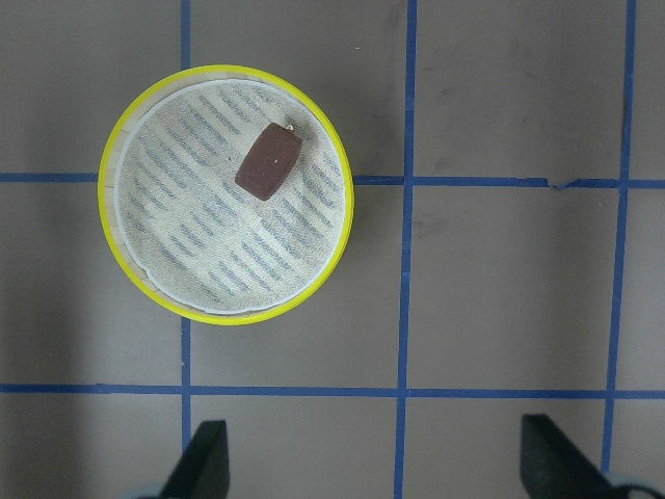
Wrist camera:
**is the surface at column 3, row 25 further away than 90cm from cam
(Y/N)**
N

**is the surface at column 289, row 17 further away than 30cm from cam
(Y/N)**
Y

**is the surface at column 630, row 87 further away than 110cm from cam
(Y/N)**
N

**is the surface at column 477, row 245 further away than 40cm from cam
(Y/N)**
Y

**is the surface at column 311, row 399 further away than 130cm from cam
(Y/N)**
N

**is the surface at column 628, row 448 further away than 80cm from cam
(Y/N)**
N

